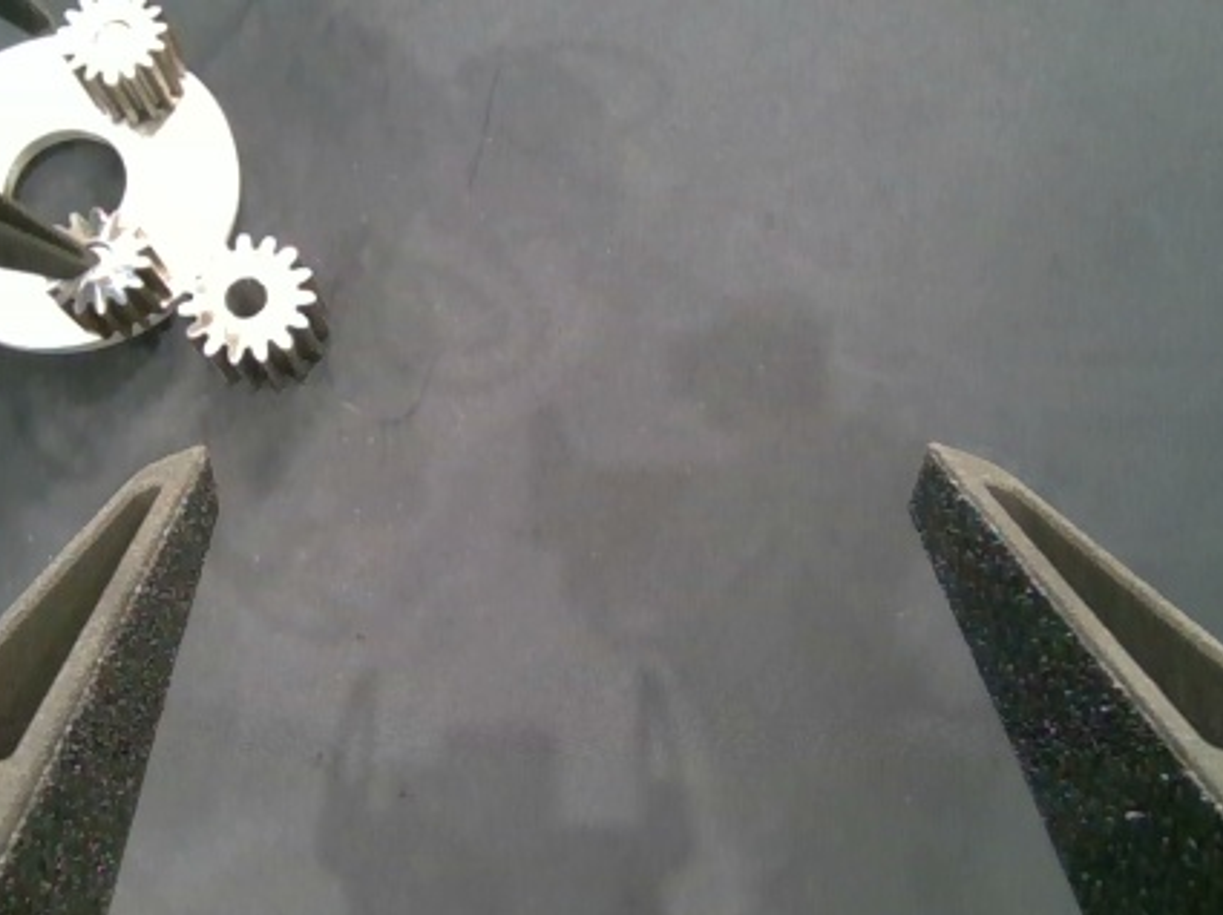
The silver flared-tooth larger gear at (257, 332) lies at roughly 34.6 cm from the camera.
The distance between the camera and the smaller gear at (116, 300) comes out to 34.2 cm.
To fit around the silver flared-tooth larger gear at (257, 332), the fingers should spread 5.2 cm.
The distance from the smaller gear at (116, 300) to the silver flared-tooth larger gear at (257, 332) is 5.3 cm.
